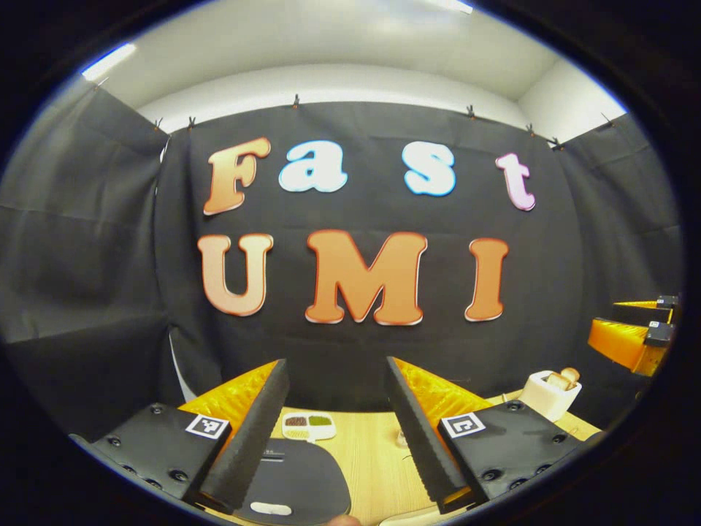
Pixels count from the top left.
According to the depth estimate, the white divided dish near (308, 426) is twenty-one inches from the camera.
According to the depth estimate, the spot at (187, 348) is thirty inches from the camera.
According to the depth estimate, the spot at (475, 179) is twenty-six inches from the camera.
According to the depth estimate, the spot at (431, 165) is twenty-seven inches from the camera.
